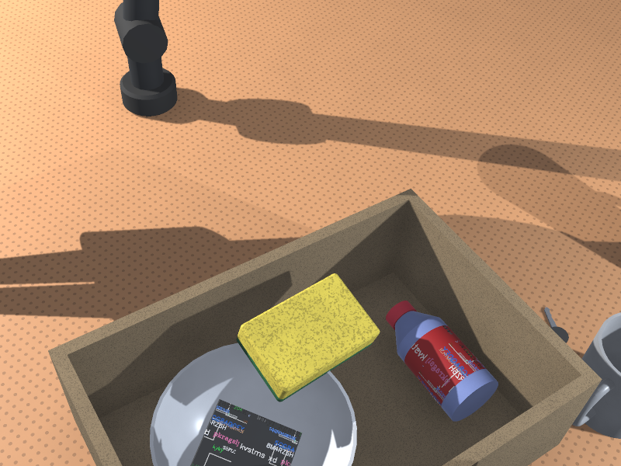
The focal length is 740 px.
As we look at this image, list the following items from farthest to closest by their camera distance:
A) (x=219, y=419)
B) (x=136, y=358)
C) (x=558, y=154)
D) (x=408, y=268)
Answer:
(x=558, y=154), (x=408, y=268), (x=136, y=358), (x=219, y=419)

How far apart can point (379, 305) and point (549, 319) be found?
0.607 feet

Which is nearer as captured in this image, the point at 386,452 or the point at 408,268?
the point at 386,452

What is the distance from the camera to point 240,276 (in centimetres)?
67.1

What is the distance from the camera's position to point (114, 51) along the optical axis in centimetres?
109.0

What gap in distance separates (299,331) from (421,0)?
0.772 m

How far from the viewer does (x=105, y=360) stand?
641 millimetres

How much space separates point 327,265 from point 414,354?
123mm

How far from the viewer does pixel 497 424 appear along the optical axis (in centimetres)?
71.5

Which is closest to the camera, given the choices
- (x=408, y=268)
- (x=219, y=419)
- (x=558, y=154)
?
(x=219, y=419)

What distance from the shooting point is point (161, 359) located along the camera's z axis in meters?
0.689

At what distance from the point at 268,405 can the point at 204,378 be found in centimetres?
6.8

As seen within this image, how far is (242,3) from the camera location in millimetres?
1195

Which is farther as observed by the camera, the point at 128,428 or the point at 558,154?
the point at 558,154

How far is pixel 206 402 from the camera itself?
68.7cm

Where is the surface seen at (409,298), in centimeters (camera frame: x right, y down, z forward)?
(10.8, 7.2, 81.1)

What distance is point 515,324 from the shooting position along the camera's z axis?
2.210 ft

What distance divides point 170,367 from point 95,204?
269 millimetres

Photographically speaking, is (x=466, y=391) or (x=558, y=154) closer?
(x=466, y=391)

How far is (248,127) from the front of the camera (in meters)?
0.992

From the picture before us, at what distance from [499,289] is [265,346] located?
0.220 metres

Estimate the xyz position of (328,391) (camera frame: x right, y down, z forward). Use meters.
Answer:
(0.017, 0.143, 0.672)

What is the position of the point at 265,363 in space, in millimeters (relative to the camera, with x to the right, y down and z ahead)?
(-38, 112, 631)
